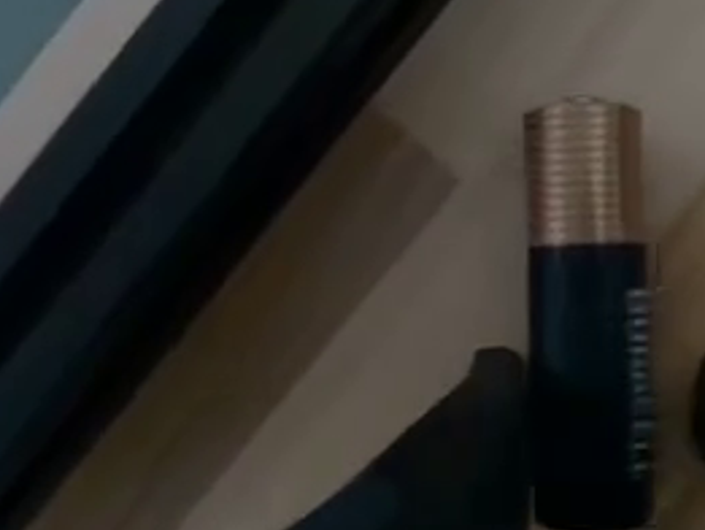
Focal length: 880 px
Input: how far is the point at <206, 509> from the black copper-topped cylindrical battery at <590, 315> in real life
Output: About 0.054 m.
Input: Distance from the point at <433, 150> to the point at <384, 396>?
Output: About 0.030 m.
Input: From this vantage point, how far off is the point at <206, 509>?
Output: About 0.113 m.
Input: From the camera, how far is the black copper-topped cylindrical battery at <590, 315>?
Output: About 0.090 m.
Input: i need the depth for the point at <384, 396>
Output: About 0.106 m.
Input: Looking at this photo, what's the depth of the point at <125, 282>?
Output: About 0.105 m.
